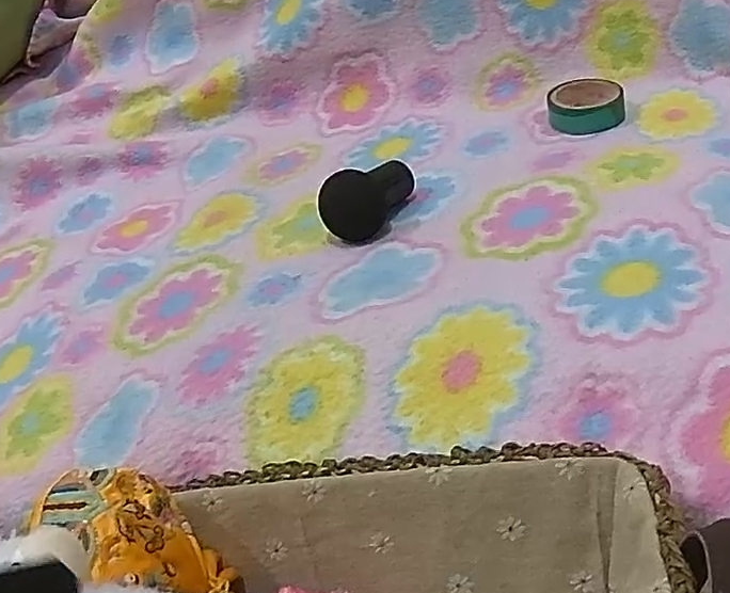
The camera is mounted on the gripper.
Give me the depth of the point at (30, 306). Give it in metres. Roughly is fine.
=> 0.46 m, roughly.
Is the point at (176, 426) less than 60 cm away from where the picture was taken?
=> Yes
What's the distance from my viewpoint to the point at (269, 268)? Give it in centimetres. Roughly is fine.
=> Maybe 42 cm.
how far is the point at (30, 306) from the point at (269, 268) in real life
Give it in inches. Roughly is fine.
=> The distance is about 6 in.
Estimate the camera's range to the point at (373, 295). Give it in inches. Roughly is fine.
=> Estimated at 14 in.
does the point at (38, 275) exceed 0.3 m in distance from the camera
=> Yes
